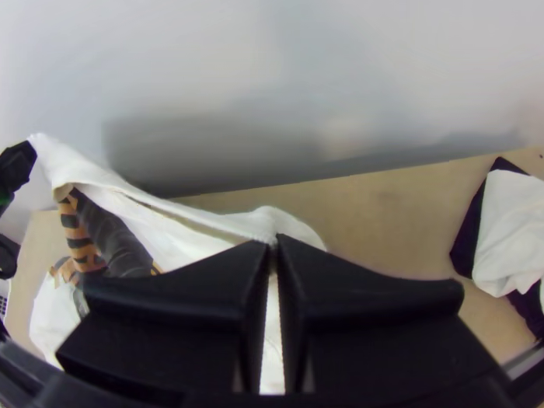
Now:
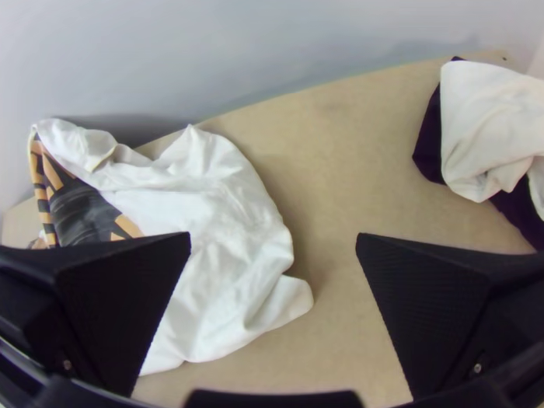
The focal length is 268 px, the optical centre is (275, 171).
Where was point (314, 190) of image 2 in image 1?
hidden
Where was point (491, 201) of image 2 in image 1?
[507, 297]
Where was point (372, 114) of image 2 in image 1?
[420, 208]
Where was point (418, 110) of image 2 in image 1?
[461, 208]
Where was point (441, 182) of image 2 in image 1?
[469, 277]
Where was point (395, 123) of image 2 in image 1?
[439, 218]
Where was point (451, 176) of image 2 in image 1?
[478, 277]
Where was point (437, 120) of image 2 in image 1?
[476, 226]
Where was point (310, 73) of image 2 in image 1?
[367, 153]
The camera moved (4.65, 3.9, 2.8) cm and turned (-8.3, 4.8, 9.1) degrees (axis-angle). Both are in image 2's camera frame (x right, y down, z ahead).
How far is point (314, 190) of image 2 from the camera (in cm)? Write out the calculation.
Same point in image 1: hidden, so can't triangulate
Depth: about 26.5 cm
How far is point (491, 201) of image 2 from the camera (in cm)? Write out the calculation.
Same point in image 1: (507, 297)
Lens distortion: too large to triangulate
Depth: about 19.9 cm
